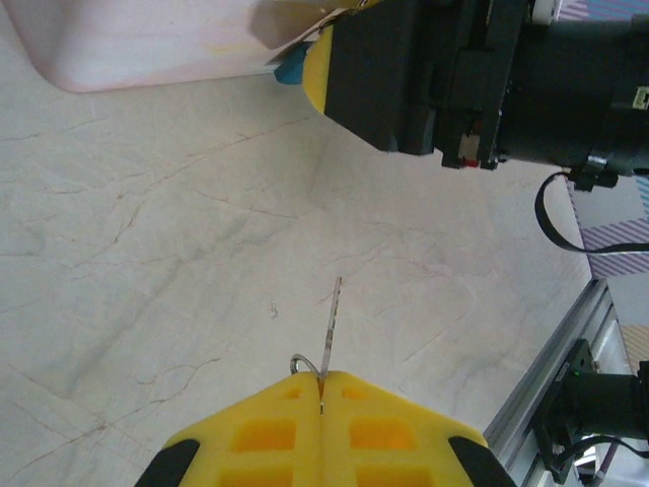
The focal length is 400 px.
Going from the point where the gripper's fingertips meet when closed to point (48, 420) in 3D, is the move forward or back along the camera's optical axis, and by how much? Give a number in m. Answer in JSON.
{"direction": "forward", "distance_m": 0.041}

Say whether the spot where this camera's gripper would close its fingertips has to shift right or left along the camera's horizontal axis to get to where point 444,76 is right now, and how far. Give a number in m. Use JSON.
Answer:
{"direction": "right", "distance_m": 0.046}

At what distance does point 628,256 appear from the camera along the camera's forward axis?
2.103 feet

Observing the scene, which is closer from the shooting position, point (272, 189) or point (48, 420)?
point (48, 420)

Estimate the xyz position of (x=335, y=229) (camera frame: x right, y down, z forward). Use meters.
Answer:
(0.010, -0.009, 0.246)

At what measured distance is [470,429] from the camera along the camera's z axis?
2.61 inches

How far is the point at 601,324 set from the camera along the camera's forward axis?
1.969 feet

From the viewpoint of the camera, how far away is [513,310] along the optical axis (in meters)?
0.398

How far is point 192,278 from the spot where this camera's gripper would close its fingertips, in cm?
10.5

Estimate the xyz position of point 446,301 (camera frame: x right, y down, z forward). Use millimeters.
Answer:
(102, 45, 317)

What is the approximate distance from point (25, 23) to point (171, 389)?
148 millimetres

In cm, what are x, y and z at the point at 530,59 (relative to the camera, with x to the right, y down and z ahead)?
(7.8, -6.8, 14.4)

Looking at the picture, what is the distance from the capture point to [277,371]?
199 millimetres

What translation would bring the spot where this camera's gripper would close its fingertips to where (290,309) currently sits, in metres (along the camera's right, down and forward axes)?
(-0.016, -0.001, 0.119)

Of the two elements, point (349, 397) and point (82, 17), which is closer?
point (349, 397)

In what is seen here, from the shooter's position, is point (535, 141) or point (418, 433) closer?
point (418, 433)

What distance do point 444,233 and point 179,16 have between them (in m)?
0.261

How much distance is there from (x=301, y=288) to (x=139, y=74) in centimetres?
12.8

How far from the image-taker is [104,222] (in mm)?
158

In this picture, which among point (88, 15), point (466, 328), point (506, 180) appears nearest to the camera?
point (88, 15)

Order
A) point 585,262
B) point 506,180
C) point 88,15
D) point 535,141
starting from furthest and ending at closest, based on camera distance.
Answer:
point 585,262 → point 506,180 → point 535,141 → point 88,15

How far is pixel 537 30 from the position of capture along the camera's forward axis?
145 mm

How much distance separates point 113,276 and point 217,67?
109mm

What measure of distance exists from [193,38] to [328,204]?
122mm

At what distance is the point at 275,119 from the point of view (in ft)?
0.752

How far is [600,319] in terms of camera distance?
0.602 m

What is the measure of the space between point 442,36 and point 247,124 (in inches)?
4.31
